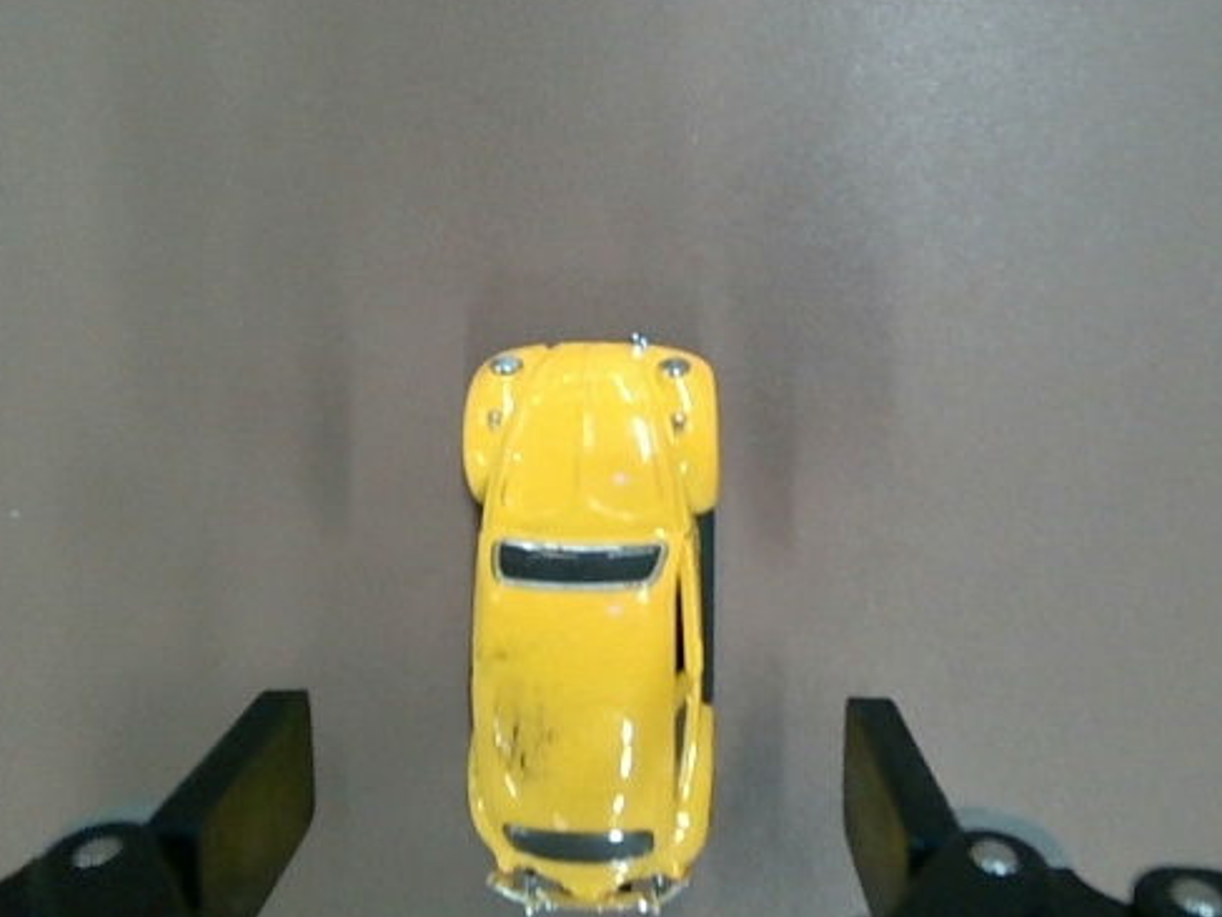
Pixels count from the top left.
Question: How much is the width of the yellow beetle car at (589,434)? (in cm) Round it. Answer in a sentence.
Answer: My estimate is 4 cm.

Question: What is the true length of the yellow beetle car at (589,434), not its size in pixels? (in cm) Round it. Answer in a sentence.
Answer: It's about 10 cm long.

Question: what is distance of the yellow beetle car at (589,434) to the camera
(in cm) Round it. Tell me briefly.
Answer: 16 cm, roughly.

